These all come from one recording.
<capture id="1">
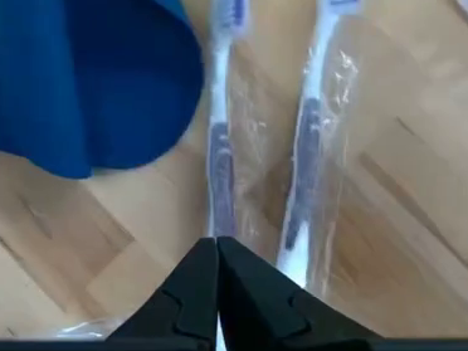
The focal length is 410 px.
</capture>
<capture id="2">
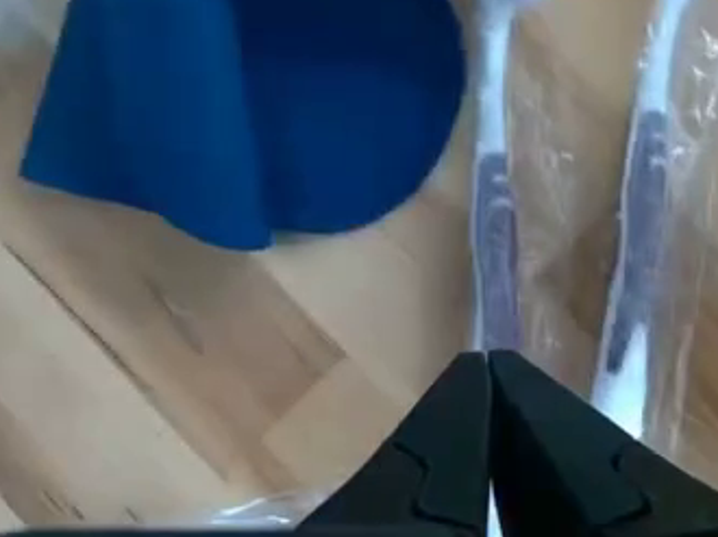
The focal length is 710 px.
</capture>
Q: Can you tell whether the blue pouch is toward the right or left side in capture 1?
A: left
